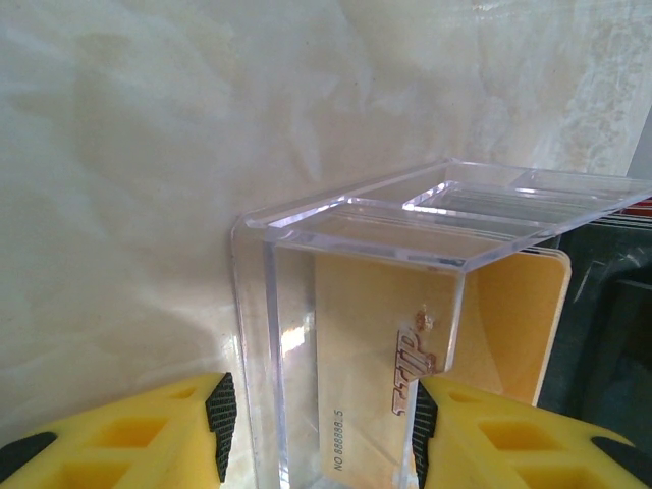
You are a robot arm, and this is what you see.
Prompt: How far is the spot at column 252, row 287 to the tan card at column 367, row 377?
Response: about 3.8 cm

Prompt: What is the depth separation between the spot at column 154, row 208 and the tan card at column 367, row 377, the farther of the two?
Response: about 2.9 cm

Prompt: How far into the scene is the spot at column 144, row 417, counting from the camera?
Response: about 7.0 cm

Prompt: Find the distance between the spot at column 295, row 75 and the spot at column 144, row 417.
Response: about 7.6 cm

